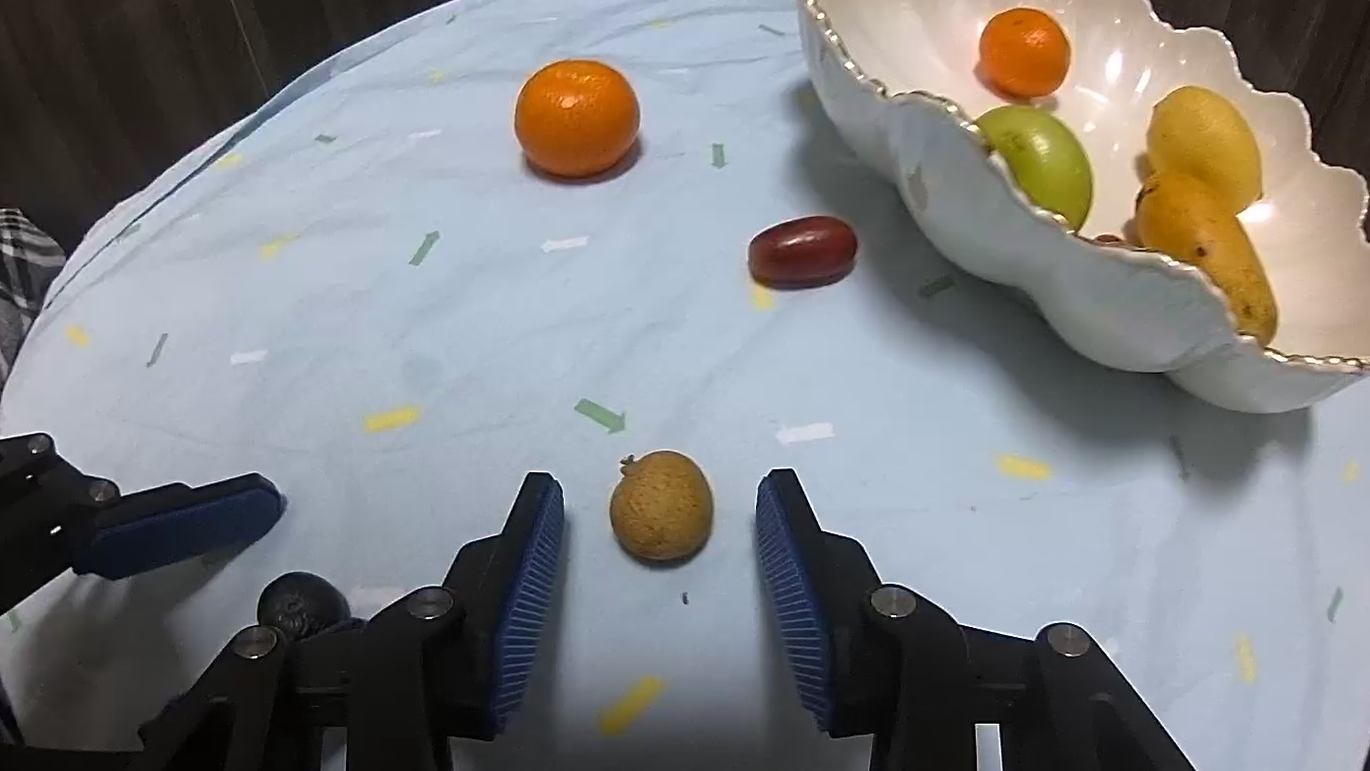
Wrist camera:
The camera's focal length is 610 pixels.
The white scalloped bowl at (1092, 291) is staying where it is; to get the dark red oval fruit at (801, 250) there, must it go farther from the camera or closer to it?
=> closer
To place the light blue cloth at (414, 339) at the small brown round fruit at (659, 505), would a person move it down or up in the picture?
=> down
Look at the light blue cloth at (414, 339). Is the white scalloped bowl at (1092, 291) closer to the camera than that, or farther?
=> closer
For the small brown round fruit at (659, 505) to reach the dark red oval fruit at (801, 250), which vertical direction in the image does it need to move?
=> up
To head to the small brown round fruit at (659, 505), should the white scalloped bowl at (1092, 291) move down or up in the image?
=> down
